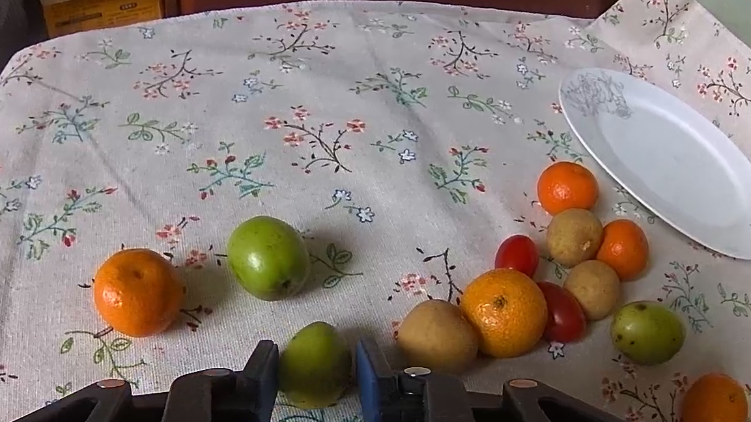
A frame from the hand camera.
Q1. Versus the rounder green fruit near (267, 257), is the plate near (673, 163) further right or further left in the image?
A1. right

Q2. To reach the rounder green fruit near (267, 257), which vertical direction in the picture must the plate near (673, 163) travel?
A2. down

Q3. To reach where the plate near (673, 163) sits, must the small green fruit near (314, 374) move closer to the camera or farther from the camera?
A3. farther

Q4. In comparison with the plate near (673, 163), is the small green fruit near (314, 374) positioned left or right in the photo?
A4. left

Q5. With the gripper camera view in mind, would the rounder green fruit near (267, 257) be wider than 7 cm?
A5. nope

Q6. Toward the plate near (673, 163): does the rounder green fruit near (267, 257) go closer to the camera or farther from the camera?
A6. farther

